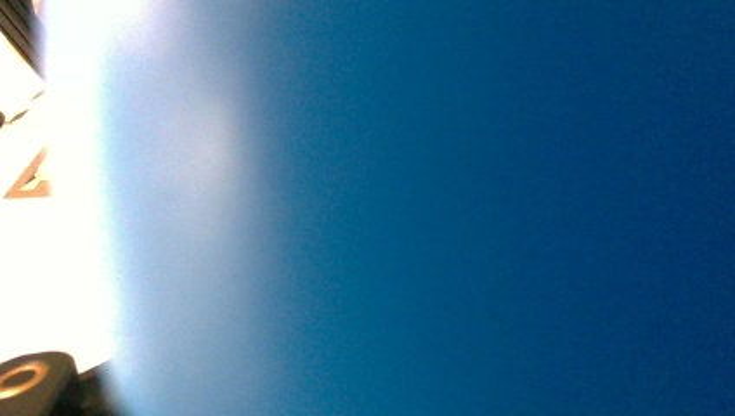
Operator: Tell me the distance from the camera to the spot at (x=39, y=292).
Robot: 12.5in
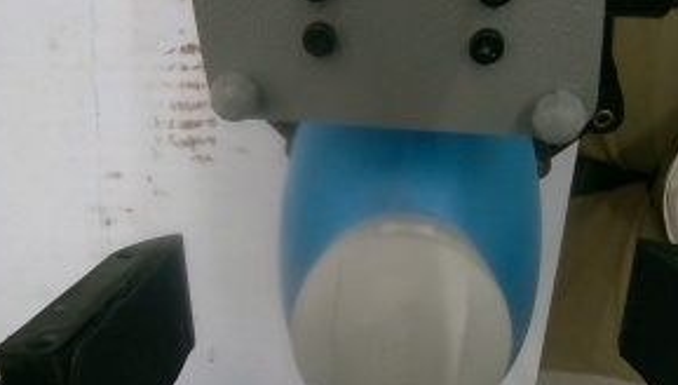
Operator: Tell me the distance from the camera to the spot at (x=80, y=221).
Robot: 13.4in
